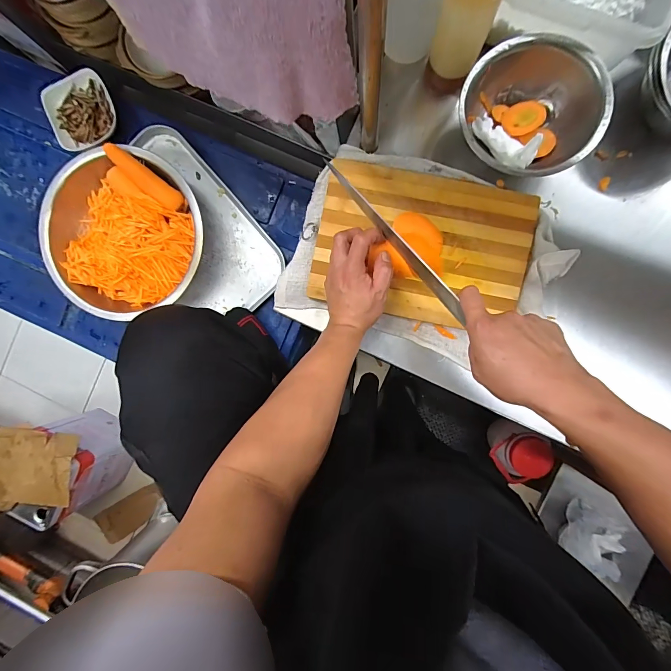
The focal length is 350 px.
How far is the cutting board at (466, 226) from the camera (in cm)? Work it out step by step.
Edges: (320, 226), (527, 267)
Real size ≈ 30.2 cm
Apparent size = √((527 − 320)² + (267 − 226)²) = 211 px
Distance from the camera = focal length × real size / apparent size = 350 × 30.2 / 211 = 50.1 cm
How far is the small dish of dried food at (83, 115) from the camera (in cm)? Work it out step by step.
Edges: (65, 77), (96, 146)
Real size ≈ 17.0 cm
Apparent size = √((96 − 65)² + (146 − 77)²) = 76 px
Distance from the camera = focal length × real size / apparent size = 350 × 17.0 / 76 = 78.3 cm
